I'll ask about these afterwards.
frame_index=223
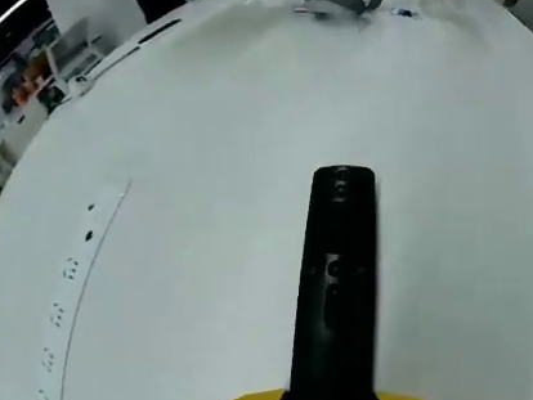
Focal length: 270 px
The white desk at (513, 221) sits thirteen centimetres from the camera.
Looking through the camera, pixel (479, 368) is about nine centimetres away.
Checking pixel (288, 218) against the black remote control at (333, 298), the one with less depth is the black remote control at (333, 298).
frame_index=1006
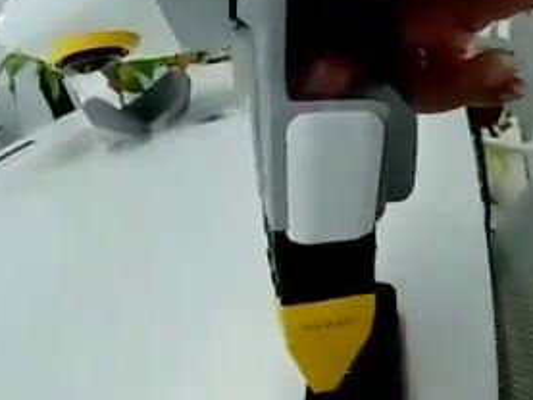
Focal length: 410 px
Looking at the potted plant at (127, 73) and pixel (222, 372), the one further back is the potted plant at (127, 73).
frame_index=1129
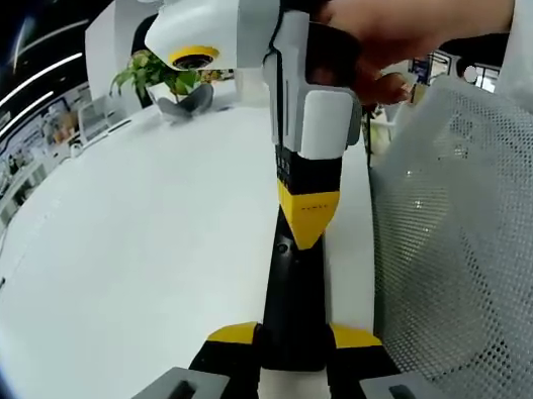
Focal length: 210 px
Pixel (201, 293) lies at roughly fourteen centimetres from the camera.
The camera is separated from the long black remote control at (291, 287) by thirteen centimetres.
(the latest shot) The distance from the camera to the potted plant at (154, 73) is forty-eight centimetres.
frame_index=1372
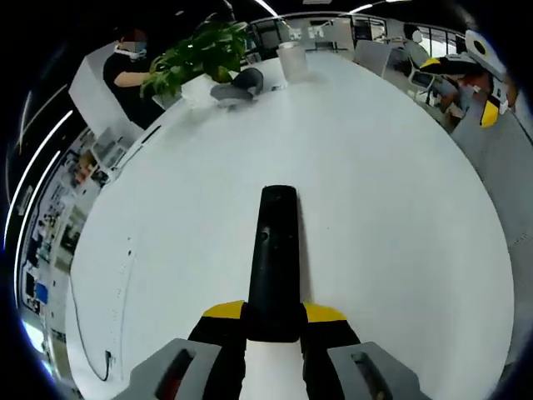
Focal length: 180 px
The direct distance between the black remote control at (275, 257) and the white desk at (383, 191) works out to fourteen centimetres.
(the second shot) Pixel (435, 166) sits thirty-six centimetres from the camera.
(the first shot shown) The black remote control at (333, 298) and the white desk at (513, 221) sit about fourteen centimetres from each other.
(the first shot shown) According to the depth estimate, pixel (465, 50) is twenty-six centimetres from the camera.
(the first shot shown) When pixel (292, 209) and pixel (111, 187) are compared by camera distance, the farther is pixel (111, 187).
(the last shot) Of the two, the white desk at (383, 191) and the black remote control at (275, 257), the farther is the white desk.
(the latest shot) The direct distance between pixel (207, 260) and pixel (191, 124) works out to forty-four centimetres.
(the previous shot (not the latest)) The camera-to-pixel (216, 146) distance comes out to thirty-five centimetres.
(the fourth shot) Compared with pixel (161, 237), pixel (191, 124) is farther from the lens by twenty-two centimetres.
